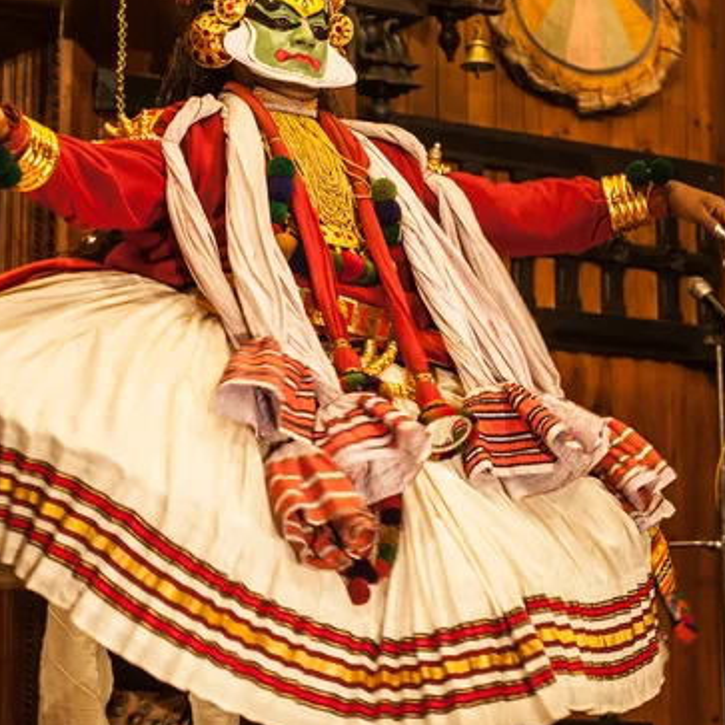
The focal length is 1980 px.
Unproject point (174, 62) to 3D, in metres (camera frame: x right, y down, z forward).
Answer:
(-0.37, -0.59, 3.92)

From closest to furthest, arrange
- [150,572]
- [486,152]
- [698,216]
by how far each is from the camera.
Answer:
1. [150,572]
2. [698,216]
3. [486,152]

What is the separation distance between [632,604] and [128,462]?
3.04ft

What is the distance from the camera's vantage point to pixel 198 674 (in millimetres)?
2942

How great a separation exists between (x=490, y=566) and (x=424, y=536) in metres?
0.12

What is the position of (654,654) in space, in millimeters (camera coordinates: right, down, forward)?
(503, 503, 3412)

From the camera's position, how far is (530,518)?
3331 mm

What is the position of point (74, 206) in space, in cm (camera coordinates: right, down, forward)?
(-49, -27, 336)

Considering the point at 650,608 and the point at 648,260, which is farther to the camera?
the point at 648,260

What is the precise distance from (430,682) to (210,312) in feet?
2.58

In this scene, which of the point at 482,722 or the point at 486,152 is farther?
the point at 486,152

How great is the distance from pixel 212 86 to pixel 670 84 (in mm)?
2689

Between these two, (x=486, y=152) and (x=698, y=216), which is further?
(x=486, y=152)

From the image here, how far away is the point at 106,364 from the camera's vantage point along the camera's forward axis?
3.18 metres

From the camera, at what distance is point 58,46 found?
451 cm

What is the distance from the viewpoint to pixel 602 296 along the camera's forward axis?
5.90m

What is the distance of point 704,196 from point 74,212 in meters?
1.19

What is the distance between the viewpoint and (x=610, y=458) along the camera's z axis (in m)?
3.49

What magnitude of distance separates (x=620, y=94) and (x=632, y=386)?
2.97ft

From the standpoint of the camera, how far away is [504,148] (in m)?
5.71

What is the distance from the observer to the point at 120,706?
3.11m

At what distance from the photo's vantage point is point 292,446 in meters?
3.13

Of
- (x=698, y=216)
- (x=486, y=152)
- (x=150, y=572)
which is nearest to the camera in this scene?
(x=150, y=572)
